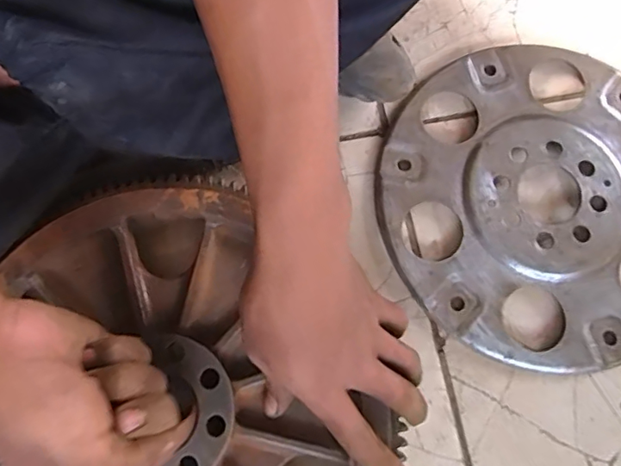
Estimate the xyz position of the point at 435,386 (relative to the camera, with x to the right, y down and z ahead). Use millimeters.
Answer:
(94, 113, 415)

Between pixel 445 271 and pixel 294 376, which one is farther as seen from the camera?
pixel 445 271

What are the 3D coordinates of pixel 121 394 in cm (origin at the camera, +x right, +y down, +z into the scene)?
(-10.2, 8.6, 29.2)

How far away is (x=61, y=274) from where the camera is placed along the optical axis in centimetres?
37.5

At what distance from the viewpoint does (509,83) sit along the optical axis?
1.469 feet

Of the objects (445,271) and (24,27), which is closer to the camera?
(24,27)

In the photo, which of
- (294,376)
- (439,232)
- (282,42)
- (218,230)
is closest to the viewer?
(282,42)

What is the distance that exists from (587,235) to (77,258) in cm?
38.7

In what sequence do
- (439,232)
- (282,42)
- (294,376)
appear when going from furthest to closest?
(439,232), (294,376), (282,42)

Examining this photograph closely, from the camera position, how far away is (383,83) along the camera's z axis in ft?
1.212

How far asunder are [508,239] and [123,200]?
29.6 cm

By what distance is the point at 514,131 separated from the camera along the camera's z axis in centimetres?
43.4

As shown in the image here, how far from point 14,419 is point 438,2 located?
45.1cm

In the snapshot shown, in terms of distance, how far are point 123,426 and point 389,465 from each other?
0.165 metres

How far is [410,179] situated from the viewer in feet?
1.421

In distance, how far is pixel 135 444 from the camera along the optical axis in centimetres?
28.9

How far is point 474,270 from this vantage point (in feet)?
1.371

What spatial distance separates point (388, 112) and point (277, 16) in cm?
22.0

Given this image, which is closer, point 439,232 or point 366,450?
point 366,450

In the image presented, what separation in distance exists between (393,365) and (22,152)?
27.5 centimetres

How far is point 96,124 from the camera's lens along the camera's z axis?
364mm

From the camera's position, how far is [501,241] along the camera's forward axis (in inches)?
16.58

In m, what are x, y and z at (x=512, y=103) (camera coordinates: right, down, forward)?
(0.171, -0.110, 0.442)
